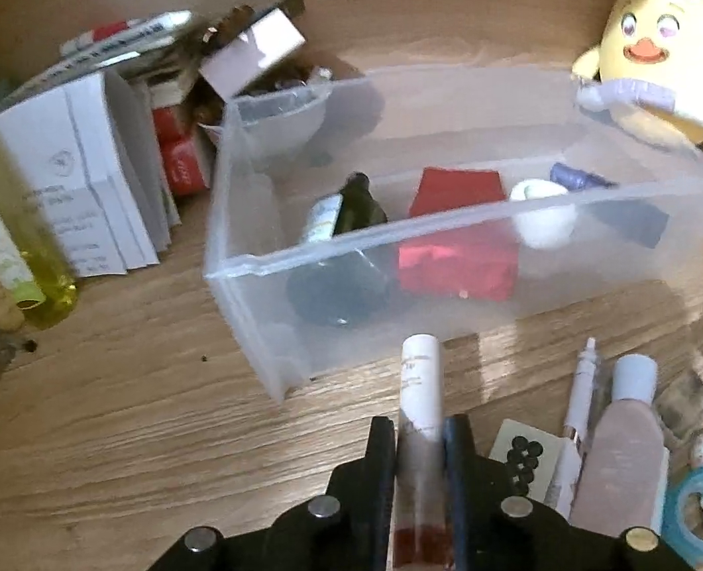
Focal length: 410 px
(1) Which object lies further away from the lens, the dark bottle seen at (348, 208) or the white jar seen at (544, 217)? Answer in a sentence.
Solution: The dark bottle is further away.
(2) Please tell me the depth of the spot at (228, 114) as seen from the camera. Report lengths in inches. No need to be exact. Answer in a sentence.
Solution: It's roughly 8 inches from the lens.
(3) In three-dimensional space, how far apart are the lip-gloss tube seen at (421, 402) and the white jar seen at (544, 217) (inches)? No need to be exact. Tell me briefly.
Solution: Around 3 inches.
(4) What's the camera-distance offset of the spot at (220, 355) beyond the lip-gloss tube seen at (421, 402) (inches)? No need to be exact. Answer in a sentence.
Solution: The spot at (220, 355) sits 3 inches further back.
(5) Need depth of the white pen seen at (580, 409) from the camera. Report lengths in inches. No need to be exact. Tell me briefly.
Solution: Roughly 6 inches.
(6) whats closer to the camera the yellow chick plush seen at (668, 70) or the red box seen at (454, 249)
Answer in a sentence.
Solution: The red box is in front.
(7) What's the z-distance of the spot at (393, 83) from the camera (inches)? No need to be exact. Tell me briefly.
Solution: Around 9 inches.
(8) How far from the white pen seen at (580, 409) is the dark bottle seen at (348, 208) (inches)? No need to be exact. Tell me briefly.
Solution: Roughly 5 inches in a straight line.
